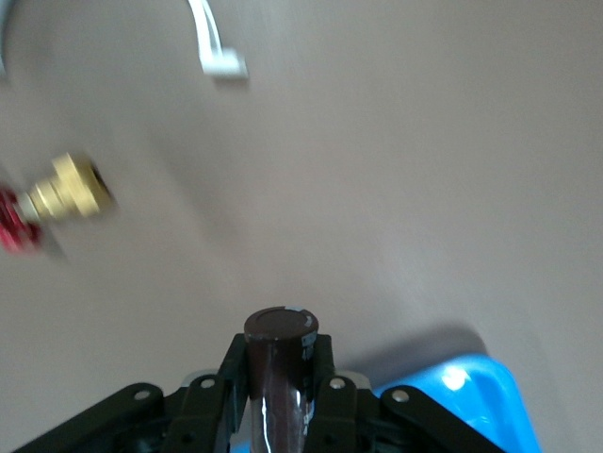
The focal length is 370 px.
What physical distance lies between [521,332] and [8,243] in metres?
0.408

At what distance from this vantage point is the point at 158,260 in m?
0.292

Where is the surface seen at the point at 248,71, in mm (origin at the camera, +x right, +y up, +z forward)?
(-40, 114, 261)

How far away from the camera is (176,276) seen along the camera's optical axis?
296 mm

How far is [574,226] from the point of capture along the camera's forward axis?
0.958 feet

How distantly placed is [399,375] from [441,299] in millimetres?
78

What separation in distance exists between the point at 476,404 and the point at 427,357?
0.066 m

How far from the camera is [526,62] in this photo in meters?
0.263

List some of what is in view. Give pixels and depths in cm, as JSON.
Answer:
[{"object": "dark brown electrolytic capacitor", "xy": [280, 378], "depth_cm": 13.9}]

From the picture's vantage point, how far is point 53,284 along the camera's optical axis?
0.296 metres

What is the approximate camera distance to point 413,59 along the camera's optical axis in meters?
0.262

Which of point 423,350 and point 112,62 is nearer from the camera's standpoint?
point 112,62

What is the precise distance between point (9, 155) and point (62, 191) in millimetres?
63

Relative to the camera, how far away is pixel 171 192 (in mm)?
280

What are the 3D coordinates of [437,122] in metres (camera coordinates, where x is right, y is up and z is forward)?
(0.099, 0.081, 0.272)

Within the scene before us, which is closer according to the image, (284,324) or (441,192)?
(284,324)

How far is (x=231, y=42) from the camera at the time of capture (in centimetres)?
25.7

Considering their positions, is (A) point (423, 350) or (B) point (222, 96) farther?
(A) point (423, 350)
